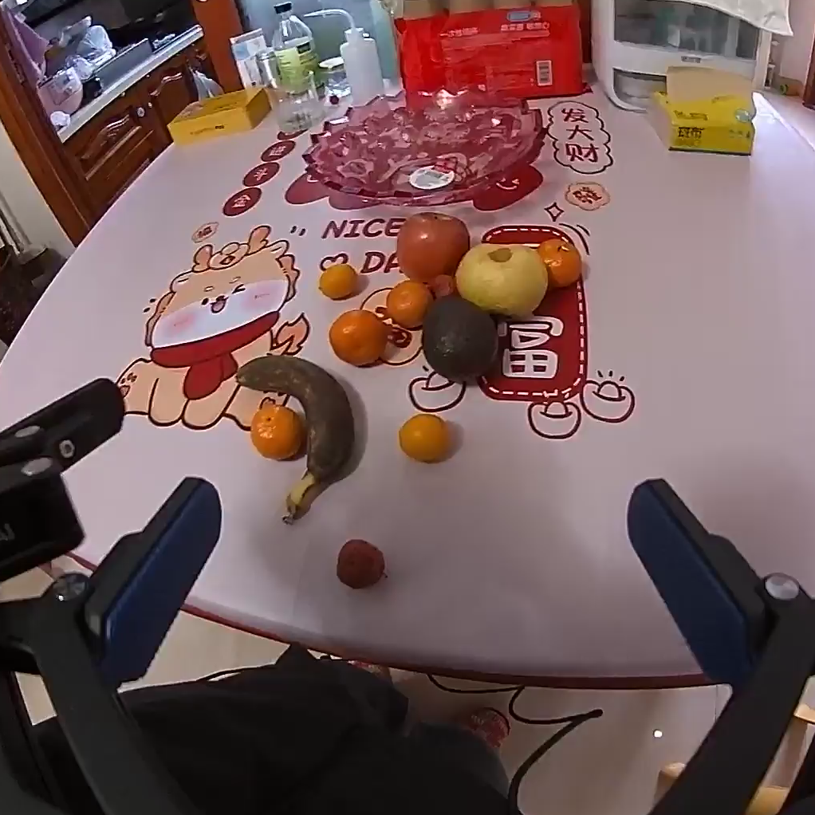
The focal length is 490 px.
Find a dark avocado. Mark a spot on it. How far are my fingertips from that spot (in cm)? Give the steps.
Where the fingertips would meet: at (428, 475), depth ≈ 12.9 cm
Dark avocado: at (460, 336), depth ≈ 34.2 cm
Ahead = object depth - fingertip depth = 34.2 - 12.9 = 21.3 cm
Right of the fingertips ≈ 2.4 cm
Down from the fingertips ≈ -4.0 cm
Total distance = sqrt(ahead^2 + right^2 + down^2) = sqrt(21.3^2 + 2.4^2 + (-4.0)^2) = 21.8 cm
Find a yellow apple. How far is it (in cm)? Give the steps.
Location: (500, 278)
Opposite edges: (455, 279), (548, 281)
Apparent size = sqrt((548 - 455)^2 + (281 - 279)^2) = 93 px
Actual size ≈ 7.4 cm
Distance from the camera = focal length * actual size / apparent size = 490 * 7.4 / 93 = 39.0 cm
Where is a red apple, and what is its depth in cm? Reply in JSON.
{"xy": [433, 242], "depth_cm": 41.7}
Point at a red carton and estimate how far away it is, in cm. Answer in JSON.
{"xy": [522, 52], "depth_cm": 62.9}
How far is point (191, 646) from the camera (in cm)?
88.4
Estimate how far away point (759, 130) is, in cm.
58.6
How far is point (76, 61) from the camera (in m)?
1.189
